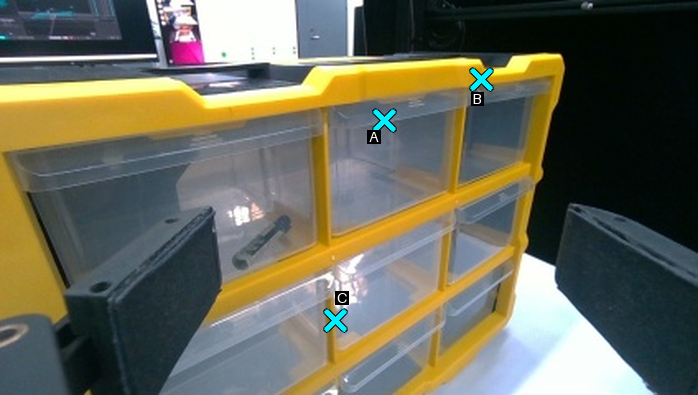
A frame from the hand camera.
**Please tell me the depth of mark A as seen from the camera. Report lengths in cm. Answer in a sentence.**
The estimated depth of mark A from the camera is 19.8 centimetres.

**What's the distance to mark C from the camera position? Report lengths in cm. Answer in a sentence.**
The range from the camera to mark C is 24.0 centimetres.

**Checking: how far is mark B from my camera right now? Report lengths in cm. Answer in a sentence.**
From the lens, mark B is about 24.3 centimetres away.

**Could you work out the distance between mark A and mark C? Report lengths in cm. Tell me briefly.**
Straight-line distance, mark A to mark C: 13.5 centimetres.

